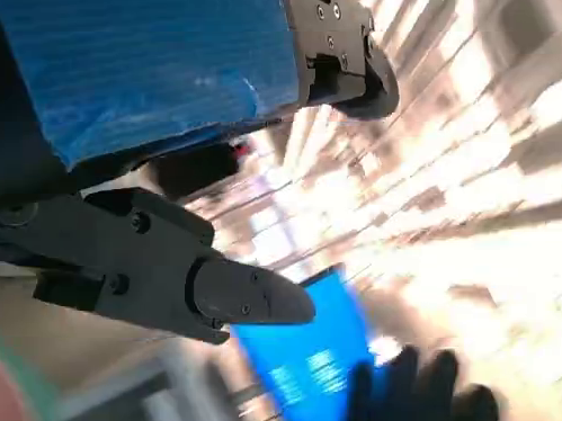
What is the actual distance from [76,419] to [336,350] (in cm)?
63.6

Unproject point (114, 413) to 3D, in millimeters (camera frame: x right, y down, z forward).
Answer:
(-372, 455, 985)

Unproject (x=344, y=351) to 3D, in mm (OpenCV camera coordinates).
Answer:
(172, 383, 1171)

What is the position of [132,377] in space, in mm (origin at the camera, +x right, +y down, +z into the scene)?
(-335, 379, 1001)

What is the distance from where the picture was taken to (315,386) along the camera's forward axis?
1.155 meters

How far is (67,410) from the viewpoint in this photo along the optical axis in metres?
0.972

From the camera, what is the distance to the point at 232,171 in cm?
159.0

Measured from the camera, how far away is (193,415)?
3.263 ft

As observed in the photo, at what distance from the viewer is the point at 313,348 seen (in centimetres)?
115.6

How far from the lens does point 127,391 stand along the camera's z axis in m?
0.992

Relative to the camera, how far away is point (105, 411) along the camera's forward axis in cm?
98.4

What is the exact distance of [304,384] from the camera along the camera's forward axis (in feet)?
3.769

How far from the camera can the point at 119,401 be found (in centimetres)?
98.8

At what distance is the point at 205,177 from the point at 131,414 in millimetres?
815
